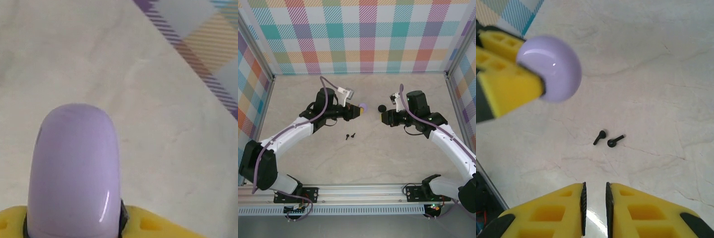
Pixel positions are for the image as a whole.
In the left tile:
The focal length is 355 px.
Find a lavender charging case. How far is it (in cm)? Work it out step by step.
Position in the image: (74, 176)
Edge pixels: (27, 205), (121, 205)
Size in pixels = 121 - 27 = 94 px
True size ≈ 1.9 cm
Distance from the camera = focal length · true size / size in pixels = 355 · 1.9 / 94 = 7.2 cm
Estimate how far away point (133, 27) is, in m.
0.592
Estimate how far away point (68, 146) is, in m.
0.074
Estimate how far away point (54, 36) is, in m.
0.470
